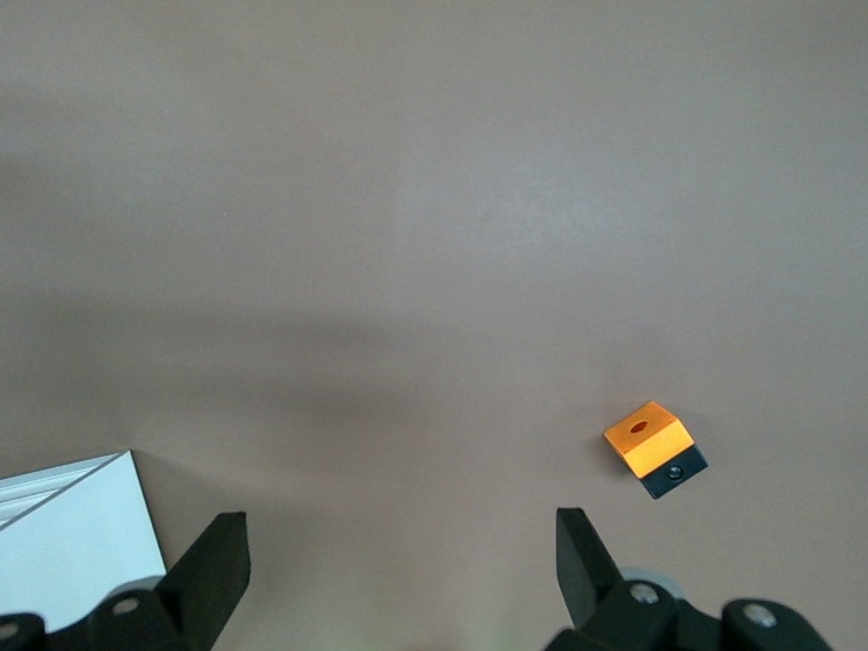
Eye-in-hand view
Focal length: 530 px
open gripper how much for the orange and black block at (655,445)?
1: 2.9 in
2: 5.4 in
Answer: 1
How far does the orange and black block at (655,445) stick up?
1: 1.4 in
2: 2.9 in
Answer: 2
